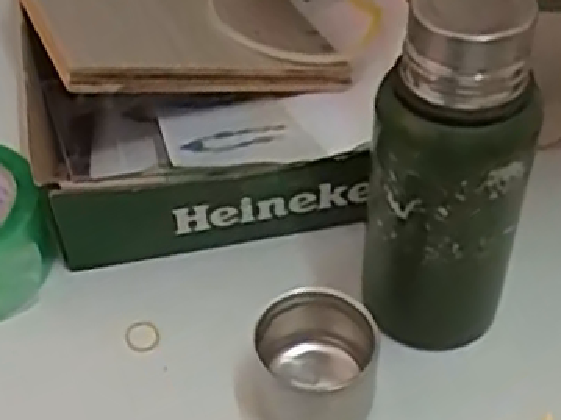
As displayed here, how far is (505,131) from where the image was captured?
41.7 centimetres

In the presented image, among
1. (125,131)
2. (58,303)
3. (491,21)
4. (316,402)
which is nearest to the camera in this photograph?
(491,21)

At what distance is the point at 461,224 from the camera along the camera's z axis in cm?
44.2

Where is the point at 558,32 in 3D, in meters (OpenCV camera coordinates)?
(0.164, -0.106, 0.562)

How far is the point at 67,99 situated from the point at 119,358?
246mm

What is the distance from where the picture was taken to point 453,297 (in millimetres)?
484

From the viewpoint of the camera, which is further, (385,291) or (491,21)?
(385,291)

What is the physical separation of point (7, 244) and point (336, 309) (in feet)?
0.60

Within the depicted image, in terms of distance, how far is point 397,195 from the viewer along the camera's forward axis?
1.464 ft

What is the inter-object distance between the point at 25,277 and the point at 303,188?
6.60 inches

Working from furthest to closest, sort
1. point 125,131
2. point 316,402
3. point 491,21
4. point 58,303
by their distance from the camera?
point 125,131, point 58,303, point 316,402, point 491,21

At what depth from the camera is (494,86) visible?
1.342 ft

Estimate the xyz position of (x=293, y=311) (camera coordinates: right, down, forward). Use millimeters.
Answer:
(6, 52, 481)

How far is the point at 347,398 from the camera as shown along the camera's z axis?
45.8 cm

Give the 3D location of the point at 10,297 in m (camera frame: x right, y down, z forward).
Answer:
(-0.154, 0.050, 0.521)

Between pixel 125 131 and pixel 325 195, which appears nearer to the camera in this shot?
pixel 325 195

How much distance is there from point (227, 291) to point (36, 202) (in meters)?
0.12

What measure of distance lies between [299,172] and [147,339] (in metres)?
0.13

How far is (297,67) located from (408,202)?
205 mm

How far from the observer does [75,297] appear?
549mm

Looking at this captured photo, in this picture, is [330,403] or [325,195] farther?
[325,195]

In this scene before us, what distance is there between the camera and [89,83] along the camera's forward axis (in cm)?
55.2

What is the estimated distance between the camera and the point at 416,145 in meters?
0.43
